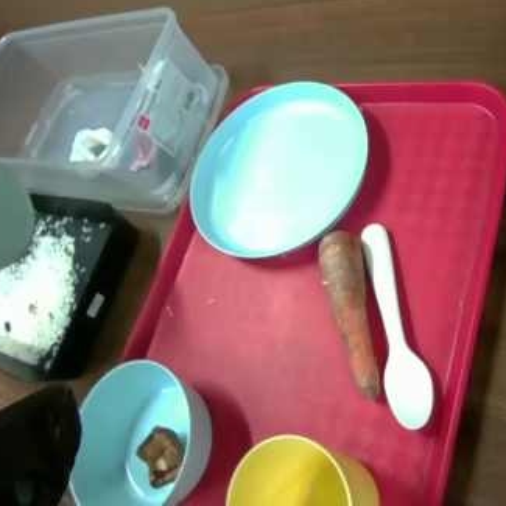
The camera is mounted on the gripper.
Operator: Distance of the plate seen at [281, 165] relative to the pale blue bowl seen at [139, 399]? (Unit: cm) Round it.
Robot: approximately 24 centimetres
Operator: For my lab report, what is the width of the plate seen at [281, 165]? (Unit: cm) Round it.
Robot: approximately 19 centimetres
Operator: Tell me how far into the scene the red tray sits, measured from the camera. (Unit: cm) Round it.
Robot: approximately 44 centimetres
